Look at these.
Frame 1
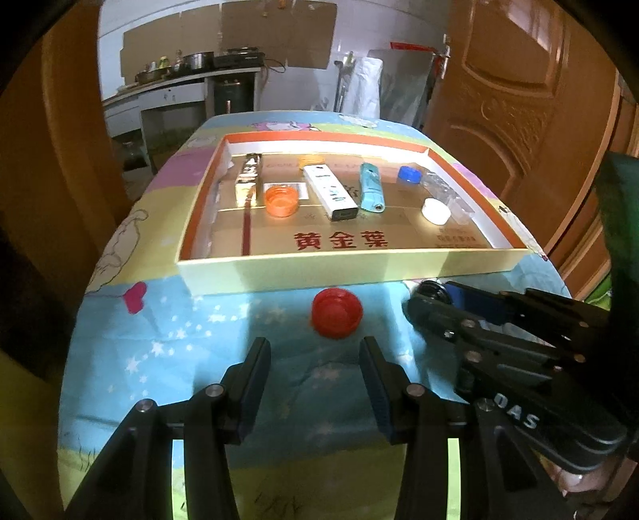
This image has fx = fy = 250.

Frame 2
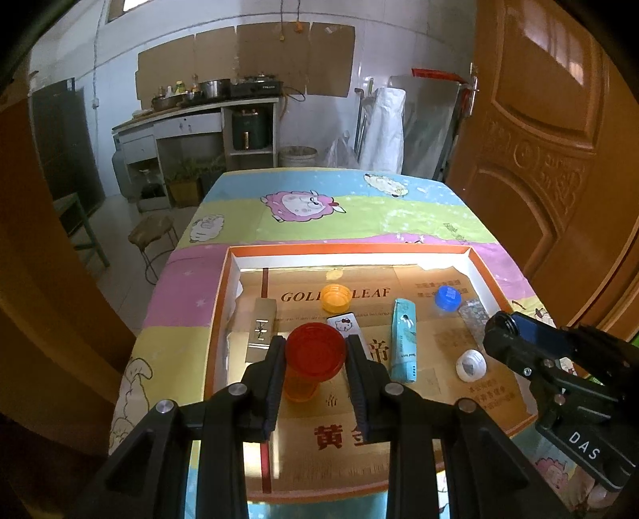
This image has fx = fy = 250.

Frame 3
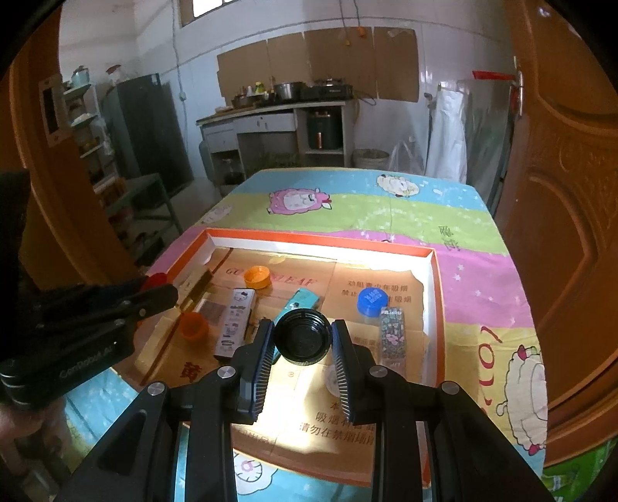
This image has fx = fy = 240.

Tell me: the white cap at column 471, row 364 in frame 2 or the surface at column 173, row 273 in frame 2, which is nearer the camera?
The white cap at column 471, row 364 in frame 2 is closer to the camera.
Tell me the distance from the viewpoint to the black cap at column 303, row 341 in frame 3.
I'd say 11.8 centimetres.
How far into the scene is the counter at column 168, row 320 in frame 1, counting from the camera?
Depth: 13.0 centimetres.
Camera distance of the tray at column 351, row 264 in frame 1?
Somewhere near 14.5 centimetres.
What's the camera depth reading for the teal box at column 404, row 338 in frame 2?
Its depth is about 19.5 centimetres.
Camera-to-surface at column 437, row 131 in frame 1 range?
It's about 82.6 centimetres away.
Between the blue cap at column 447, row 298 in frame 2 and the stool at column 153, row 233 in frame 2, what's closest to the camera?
the blue cap
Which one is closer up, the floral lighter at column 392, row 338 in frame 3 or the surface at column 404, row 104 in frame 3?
Closer: the floral lighter at column 392, row 338 in frame 3
